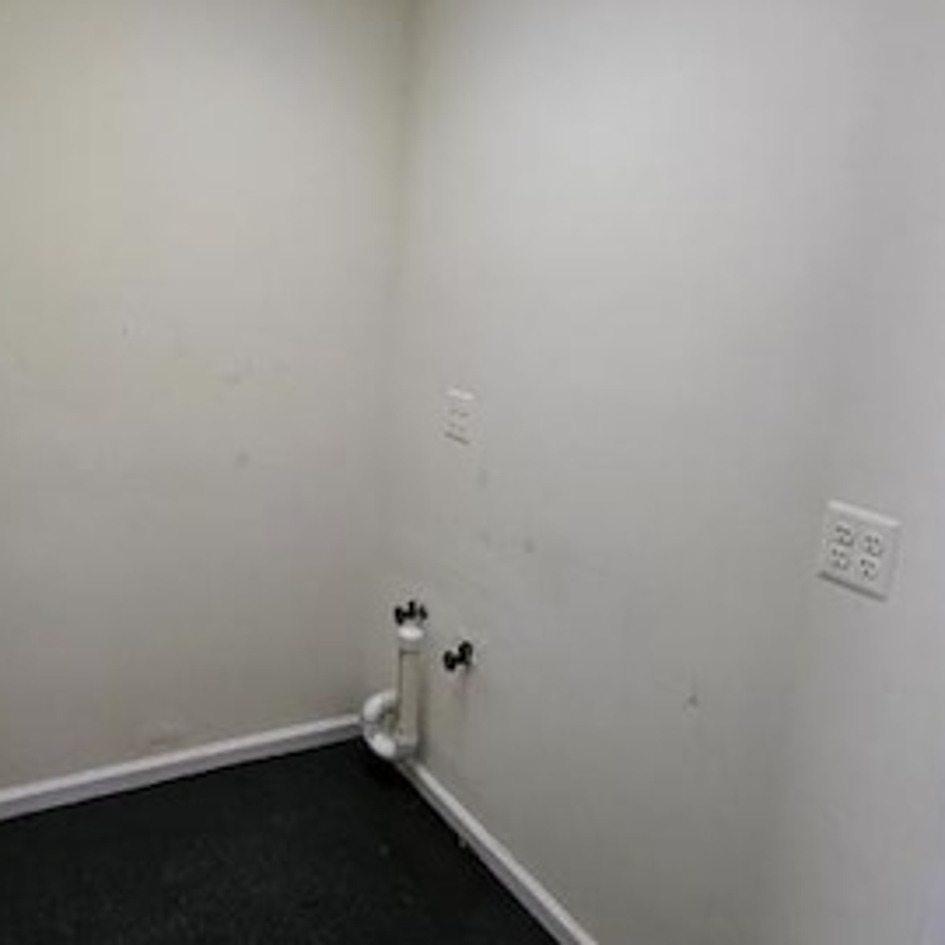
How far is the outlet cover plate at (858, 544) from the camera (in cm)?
136.2
